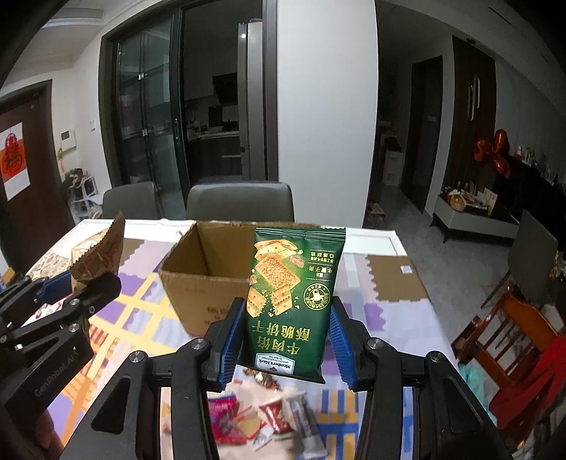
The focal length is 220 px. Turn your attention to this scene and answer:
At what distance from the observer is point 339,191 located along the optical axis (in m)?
1.380

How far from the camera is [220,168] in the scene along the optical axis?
11.073 feet

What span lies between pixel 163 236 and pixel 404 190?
340.0cm

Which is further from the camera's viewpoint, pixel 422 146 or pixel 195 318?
pixel 422 146

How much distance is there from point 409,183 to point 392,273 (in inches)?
119.31

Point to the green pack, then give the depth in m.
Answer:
(295, 297), 0.107 m

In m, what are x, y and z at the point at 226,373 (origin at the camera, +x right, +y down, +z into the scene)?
(-0.022, 0.047, 0.067)

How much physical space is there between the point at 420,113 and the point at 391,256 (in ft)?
9.942

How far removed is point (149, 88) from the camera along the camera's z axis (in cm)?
112.6

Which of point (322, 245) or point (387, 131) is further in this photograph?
point (387, 131)

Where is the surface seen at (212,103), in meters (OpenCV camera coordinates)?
(-1.263, -2.403, 3.022)

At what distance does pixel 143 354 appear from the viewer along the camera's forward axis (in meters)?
0.060

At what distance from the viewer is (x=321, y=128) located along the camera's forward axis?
3.818 ft

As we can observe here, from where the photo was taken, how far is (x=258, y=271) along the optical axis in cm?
11.4

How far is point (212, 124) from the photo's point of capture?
10.709 feet

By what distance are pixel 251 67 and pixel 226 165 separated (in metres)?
2.366

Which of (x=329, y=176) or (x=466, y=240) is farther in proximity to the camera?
(x=466, y=240)

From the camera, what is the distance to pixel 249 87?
47.54 inches
